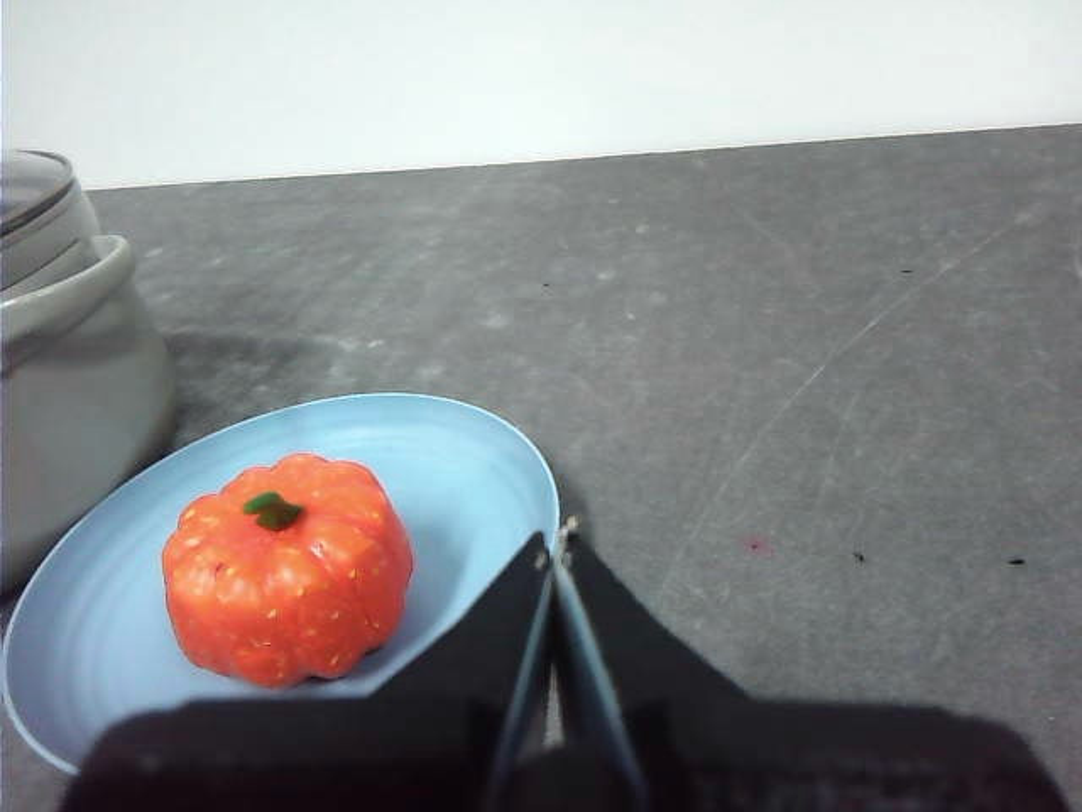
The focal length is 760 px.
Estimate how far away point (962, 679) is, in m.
0.23
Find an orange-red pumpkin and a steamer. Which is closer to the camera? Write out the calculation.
Orange-red pumpkin: pixel (289, 567), depth ~ 23.4 cm
Steamer: pixel (68, 381), depth ~ 29.6 cm
Comparison: 23.4 < 29.6
Closer: orange-red pumpkin
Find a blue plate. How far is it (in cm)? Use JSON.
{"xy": [459, 466], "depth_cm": 34.4}
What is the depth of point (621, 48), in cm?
67.4
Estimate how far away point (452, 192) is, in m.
0.70
